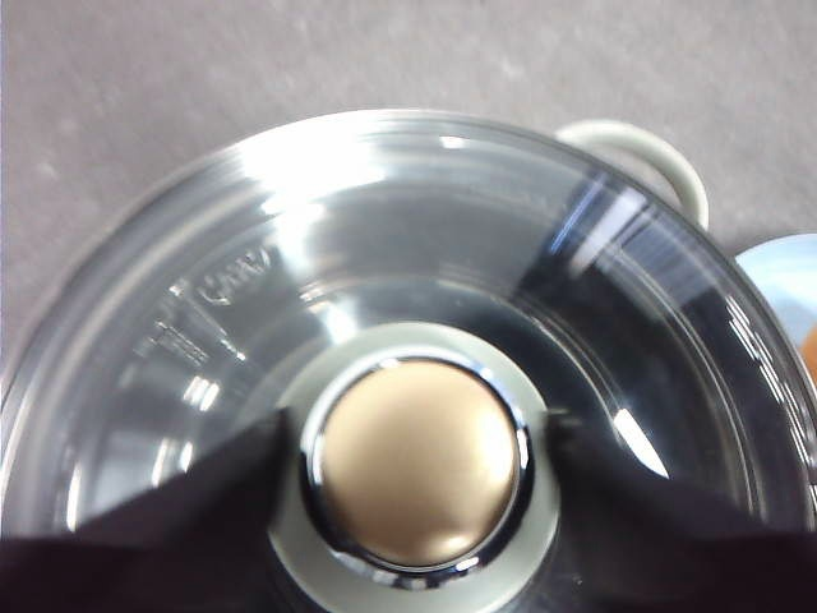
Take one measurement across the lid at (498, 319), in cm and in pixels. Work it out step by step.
Physical span: about 22.5 cm
Endpoints: (42, 323), (770, 317)
Span in pixels = sqrt((770 - 42)^2 + (323 - 317)^2) = 728 px
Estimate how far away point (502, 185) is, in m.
0.202
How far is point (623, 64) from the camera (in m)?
0.388
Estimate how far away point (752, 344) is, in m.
0.183
